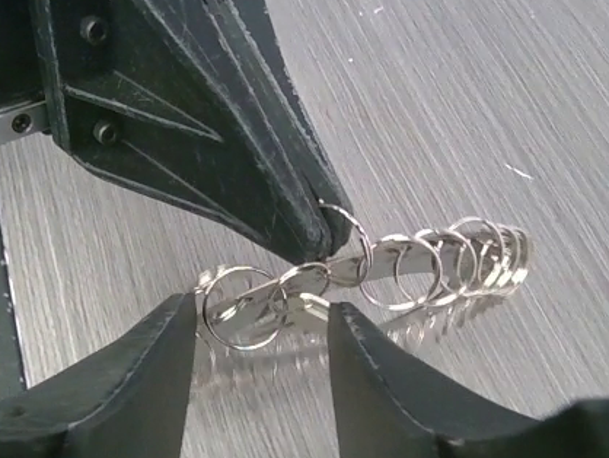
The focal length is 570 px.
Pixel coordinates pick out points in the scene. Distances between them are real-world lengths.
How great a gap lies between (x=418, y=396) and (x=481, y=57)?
1.536ft

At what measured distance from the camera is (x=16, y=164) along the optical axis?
38.2 centimetres

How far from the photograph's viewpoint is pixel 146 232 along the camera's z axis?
1.229 feet

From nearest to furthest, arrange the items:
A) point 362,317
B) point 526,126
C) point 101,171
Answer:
point 362,317, point 101,171, point 526,126

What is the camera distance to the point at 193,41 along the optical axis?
12.8cm

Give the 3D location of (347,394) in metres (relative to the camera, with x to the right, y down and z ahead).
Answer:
(0.009, 0.034, 0.118)

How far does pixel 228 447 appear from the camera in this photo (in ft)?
1.057

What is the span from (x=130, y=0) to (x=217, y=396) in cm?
25.1

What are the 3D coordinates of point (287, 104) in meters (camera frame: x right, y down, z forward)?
(-0.004, -0.030, 0.141)

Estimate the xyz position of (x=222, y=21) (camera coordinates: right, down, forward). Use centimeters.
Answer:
(-2.0, -4.9, 13.6)

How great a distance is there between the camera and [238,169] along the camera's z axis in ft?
0.463

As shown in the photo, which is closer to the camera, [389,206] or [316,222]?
[316,222]

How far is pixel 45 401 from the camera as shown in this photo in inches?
3.07

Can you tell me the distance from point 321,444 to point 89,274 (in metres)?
0.177

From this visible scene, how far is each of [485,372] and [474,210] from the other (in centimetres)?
11.9

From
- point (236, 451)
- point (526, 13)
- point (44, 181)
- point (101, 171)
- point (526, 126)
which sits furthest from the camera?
point (526, 13)

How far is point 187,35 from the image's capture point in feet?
0.420

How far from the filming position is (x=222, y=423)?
328mm

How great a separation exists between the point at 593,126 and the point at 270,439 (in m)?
0.364

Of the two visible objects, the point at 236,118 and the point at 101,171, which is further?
the point at 101,171

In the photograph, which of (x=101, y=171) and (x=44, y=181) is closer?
(x=101, y=171)

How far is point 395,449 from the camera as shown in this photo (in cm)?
7.5

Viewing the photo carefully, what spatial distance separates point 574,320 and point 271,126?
333 mm
